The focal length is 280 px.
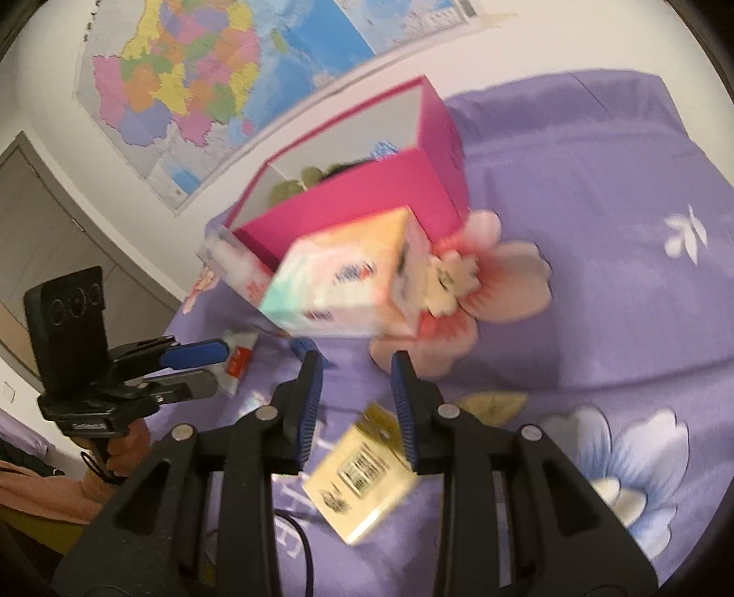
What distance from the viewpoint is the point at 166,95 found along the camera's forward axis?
0.392m

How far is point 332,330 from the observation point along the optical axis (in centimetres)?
21.8

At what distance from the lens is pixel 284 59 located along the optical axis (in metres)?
0.310

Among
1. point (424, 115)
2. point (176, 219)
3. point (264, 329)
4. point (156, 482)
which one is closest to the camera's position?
point (156, 482)

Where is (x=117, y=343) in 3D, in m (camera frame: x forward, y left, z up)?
(1.054, 1.242, -0.287)

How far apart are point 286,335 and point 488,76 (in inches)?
15.65

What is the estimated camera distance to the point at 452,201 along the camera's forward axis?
20.1 centimetres

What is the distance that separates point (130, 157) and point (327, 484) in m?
0.959

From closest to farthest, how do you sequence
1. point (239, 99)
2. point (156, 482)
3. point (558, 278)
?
point (156, 482) < point (558, 278) < point (239, 99)

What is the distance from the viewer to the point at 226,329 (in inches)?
14.37

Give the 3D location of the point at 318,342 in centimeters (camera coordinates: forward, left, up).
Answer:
(23.3, 3.2, -4.5)

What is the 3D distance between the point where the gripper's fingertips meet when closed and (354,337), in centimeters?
8.6

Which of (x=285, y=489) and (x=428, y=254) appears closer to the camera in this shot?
(x=285, y=489)

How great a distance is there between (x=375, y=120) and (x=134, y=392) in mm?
373

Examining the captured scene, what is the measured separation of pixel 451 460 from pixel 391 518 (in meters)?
0.106

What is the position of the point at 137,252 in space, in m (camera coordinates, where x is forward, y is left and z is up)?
(1.208, 1.206, 0.197)

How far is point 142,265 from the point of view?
1.233 meters

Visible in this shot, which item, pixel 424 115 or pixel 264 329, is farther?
pixel 264 329

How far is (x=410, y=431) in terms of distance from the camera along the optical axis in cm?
7.6

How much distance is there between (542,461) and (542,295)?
5.14 inches

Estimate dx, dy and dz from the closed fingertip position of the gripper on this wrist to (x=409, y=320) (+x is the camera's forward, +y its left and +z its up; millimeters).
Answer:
(58, -35, 15)

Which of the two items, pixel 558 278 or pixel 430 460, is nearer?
pixel 430 460

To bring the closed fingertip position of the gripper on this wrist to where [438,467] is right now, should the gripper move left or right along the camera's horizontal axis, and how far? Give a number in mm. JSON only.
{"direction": "right", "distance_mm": 22}

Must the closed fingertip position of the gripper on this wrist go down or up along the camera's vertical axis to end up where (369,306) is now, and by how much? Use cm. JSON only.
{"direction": "up", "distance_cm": 2.6}

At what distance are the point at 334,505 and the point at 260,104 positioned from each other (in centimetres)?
53.4

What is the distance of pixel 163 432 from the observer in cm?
30.9

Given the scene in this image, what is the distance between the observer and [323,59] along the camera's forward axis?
11.90 inches
